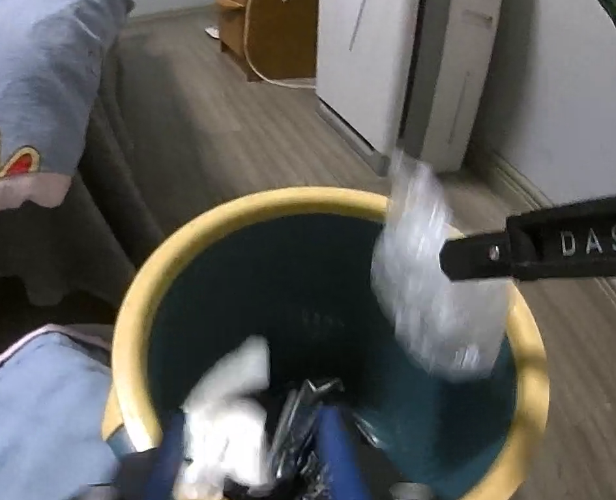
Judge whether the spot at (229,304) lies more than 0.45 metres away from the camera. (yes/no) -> No.
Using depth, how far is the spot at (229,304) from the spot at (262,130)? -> 0.749 metres.
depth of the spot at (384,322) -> 0.364 metres.
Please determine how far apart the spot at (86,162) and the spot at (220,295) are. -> 0.210 metres.
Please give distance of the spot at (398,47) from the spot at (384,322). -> 0.547 metres.
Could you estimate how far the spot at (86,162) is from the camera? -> 0.358 metres.
